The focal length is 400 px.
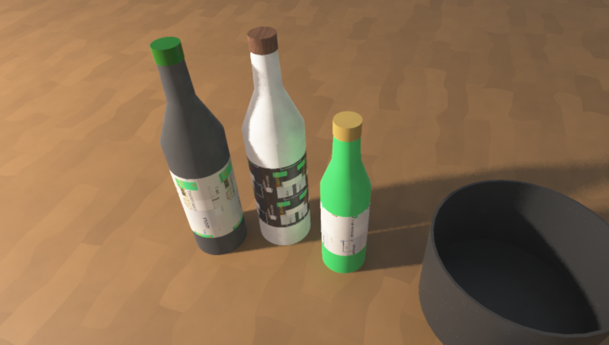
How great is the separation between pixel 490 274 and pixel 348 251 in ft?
0.628

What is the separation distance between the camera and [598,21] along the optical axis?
3.542 feet

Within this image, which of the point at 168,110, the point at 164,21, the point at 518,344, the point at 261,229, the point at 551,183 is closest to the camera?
the point at 518,344

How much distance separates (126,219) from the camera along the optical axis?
2.085ft

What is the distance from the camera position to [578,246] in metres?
0.483

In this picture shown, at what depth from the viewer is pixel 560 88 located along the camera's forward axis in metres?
0.849

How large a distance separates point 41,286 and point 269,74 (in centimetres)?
43.4

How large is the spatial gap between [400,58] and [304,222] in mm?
585

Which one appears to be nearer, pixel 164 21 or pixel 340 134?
pixel 340 134

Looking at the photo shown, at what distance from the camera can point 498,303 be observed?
1.632 feet

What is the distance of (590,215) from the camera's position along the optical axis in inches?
17.99

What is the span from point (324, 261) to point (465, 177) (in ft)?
0.943

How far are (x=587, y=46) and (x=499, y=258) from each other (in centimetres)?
74.0

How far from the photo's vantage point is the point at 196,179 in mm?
475

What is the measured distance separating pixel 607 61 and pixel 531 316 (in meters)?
0.743

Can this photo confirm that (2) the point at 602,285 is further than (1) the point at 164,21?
No

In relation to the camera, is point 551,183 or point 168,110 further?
point 551,183

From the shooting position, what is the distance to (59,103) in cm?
90.1

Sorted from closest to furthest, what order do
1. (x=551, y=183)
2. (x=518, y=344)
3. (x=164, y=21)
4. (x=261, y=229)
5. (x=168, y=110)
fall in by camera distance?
(x=518, y=344) → (x=168, y=110) → (x=261, y=229) → (x=551, y=183) → (x=164, y=21)

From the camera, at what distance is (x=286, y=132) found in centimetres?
45.7

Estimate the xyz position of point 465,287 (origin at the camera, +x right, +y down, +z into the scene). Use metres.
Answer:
(0.206, 0.147, 0.516)

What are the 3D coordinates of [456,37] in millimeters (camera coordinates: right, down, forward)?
(395, -350, 1048)

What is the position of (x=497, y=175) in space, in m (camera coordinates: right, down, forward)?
(0.319, 0.005, 0.668)
